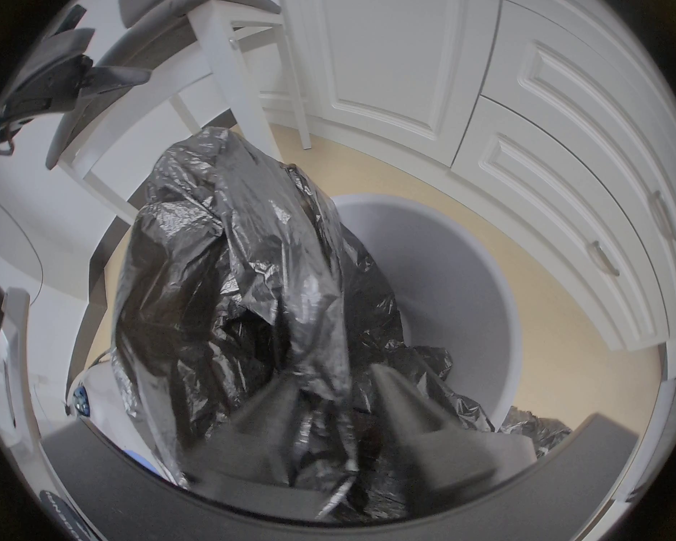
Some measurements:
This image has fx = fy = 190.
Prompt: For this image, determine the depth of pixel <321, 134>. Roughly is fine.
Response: 55 cm.

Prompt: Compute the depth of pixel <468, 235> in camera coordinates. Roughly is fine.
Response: 13 cm.

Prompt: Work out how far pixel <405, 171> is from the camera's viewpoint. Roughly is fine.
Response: 46 cm.

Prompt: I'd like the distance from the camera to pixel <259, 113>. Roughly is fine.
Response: 16 cm.

